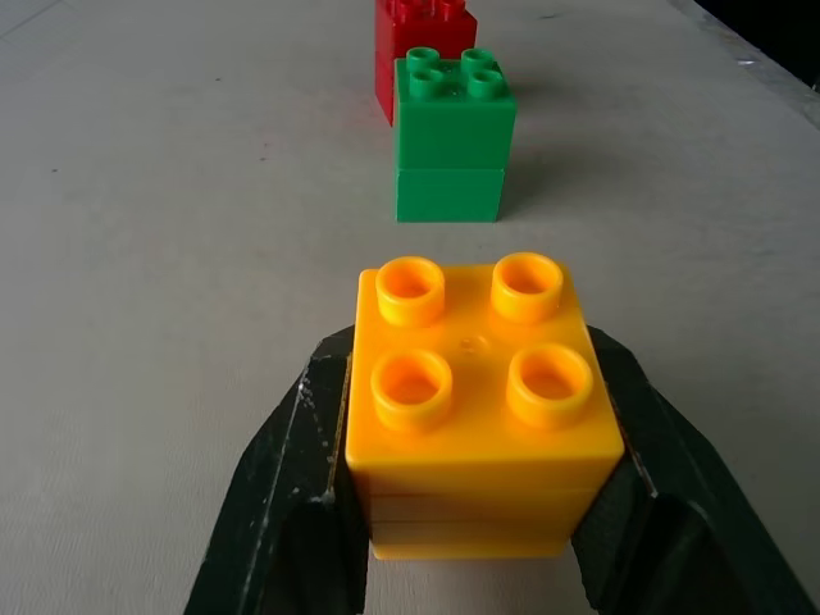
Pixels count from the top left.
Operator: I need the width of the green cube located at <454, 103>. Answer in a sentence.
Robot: I'd put it at 3.2 cm.
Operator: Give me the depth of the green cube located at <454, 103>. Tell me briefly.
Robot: Estimated at 13.3 cm.
